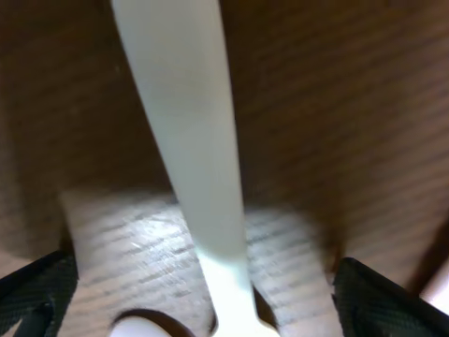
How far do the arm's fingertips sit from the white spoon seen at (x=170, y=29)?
7.1 cm
